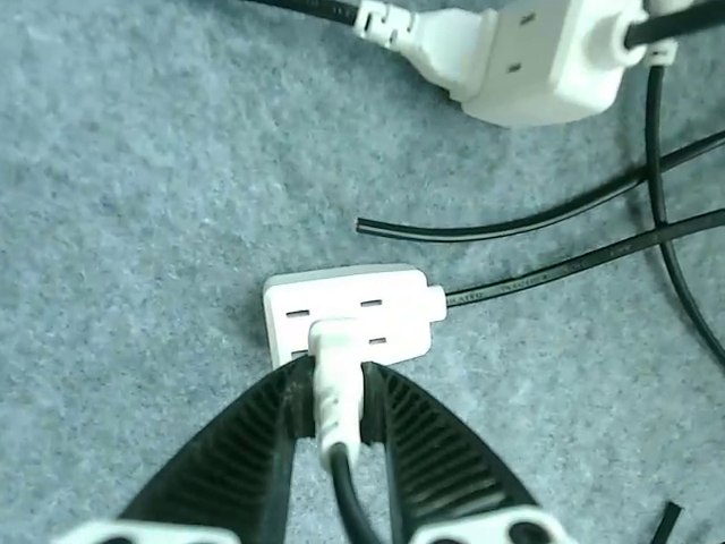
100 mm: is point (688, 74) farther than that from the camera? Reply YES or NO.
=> YES.
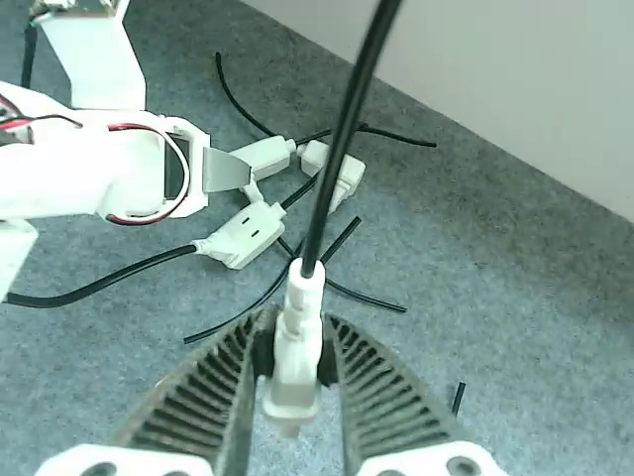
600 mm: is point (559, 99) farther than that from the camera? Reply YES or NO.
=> NO.
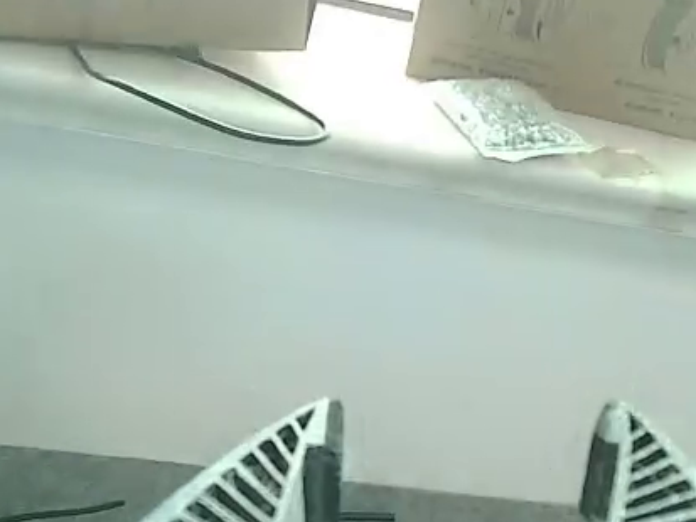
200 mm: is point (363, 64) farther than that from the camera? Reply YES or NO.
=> YES.
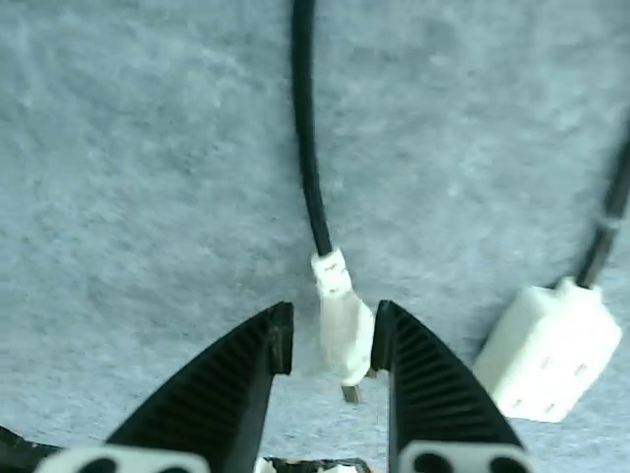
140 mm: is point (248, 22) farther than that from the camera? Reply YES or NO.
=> NO.
